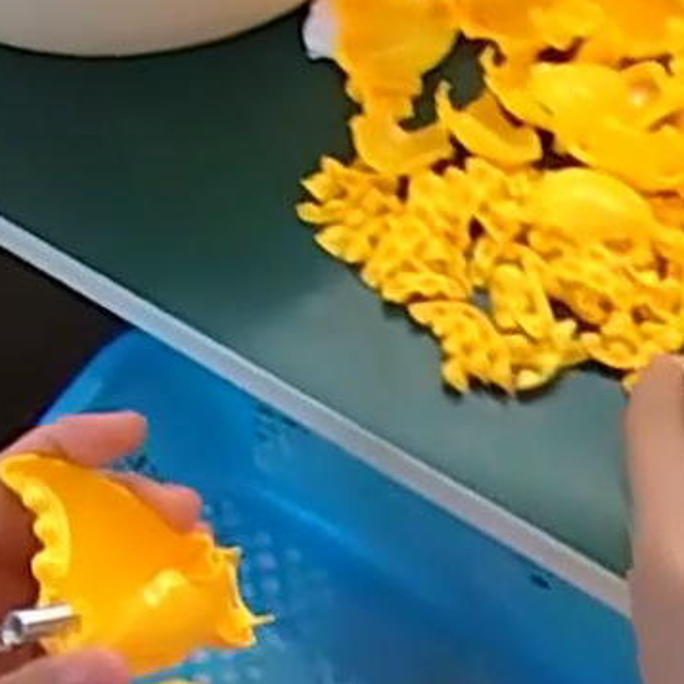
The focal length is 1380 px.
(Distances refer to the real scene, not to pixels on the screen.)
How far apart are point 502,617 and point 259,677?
0.327ft

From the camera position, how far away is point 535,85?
0.528 meters

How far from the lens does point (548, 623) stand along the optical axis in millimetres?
557

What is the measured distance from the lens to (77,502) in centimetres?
37.7

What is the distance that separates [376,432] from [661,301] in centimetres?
10.9

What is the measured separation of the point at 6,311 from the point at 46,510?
63.9 centimetres

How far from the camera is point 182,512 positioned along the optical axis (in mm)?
383

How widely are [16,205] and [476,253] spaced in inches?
7.08

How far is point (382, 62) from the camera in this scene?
0.571 metres

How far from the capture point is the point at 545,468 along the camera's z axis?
1.572ft

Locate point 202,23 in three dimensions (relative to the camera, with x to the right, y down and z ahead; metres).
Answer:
(-0.057, -0.128, 0.547)

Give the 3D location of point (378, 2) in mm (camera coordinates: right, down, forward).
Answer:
(15, -140, 559)

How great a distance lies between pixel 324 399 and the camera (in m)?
0.494

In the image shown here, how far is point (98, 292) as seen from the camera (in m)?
0.521

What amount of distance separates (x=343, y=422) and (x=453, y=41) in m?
0.183

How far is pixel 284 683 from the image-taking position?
0.568 metres

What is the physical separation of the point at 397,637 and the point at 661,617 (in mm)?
250

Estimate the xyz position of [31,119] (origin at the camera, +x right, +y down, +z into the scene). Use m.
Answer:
(-0.129, -0.092, 0.564)
